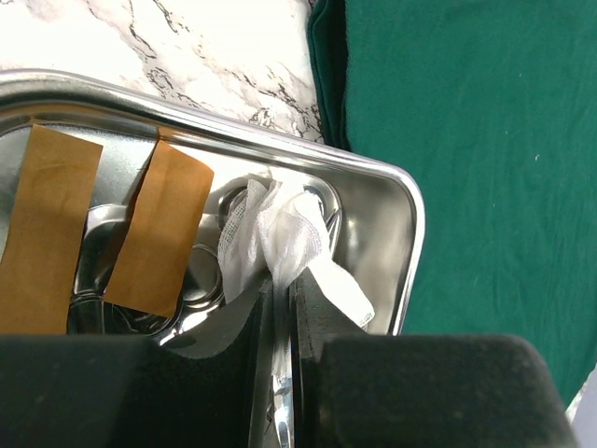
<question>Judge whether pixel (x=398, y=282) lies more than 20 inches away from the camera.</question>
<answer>No</answer>
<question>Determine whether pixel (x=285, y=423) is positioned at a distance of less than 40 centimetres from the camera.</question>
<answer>Yes</answer>
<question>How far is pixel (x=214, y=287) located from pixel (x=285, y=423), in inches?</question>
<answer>3.0</answer>
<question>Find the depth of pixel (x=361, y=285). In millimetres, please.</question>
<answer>176</answer>
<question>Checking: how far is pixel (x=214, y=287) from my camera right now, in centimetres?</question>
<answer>15.1</answer>
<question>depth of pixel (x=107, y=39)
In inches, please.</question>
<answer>4.4</answer>
